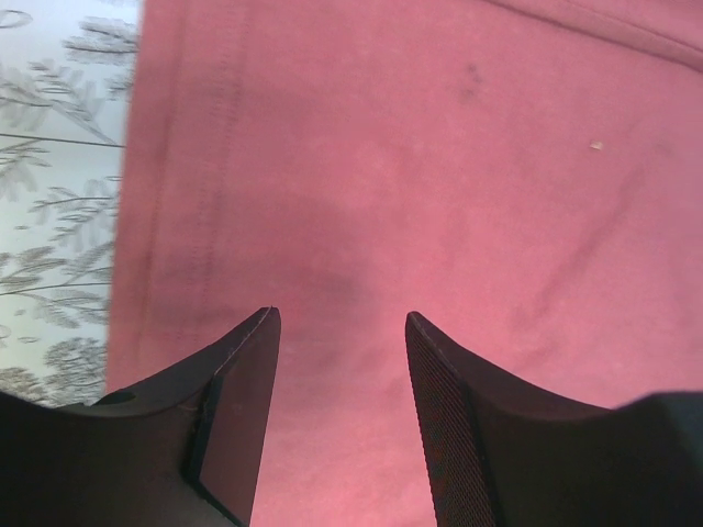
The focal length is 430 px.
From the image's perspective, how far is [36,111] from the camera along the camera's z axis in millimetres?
148

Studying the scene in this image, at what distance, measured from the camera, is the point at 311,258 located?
176mm

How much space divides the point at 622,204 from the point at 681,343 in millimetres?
84

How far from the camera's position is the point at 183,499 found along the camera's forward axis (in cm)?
6.9

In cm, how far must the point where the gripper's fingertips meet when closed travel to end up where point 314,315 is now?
3.6

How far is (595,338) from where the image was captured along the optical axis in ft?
0.670

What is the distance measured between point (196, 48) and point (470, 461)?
0.493 ft

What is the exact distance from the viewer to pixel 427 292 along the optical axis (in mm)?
186

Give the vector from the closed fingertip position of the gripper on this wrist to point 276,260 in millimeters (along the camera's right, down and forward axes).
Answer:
(-25, -21, 25)

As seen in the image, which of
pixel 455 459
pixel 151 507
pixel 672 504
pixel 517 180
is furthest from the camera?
pixel 517 180

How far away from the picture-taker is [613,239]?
189mm

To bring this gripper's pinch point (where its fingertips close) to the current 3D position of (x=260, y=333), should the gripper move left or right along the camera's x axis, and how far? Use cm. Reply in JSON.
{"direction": "left", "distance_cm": 2.2}

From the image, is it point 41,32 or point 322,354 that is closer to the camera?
point 41,32

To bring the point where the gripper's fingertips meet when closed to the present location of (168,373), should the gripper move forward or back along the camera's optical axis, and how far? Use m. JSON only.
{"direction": "back", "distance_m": 0.061}

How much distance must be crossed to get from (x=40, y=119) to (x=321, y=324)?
128mm

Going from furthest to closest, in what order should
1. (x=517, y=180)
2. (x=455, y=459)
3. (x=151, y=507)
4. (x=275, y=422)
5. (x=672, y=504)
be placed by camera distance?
(x=275, y=422), (x=517, y=180), (x=455, y=459), (x=151, y=507), (x=672, y=504)

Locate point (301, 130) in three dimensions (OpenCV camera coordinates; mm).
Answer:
(-15, -51, 160)

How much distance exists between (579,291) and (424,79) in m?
0.118

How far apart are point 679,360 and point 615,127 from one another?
0.413 feet

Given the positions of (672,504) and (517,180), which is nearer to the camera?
(672,504)

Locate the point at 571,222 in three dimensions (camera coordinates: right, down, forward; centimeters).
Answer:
(9.8, -1.9, 18.4)

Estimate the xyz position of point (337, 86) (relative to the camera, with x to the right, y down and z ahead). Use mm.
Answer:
(-2, -66, 157)

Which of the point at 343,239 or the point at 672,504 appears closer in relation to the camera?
the point at 672,504

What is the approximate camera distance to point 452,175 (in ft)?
0.563

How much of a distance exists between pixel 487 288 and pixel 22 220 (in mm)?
187

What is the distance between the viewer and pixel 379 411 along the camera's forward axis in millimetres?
202

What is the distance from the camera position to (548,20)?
15.8cm
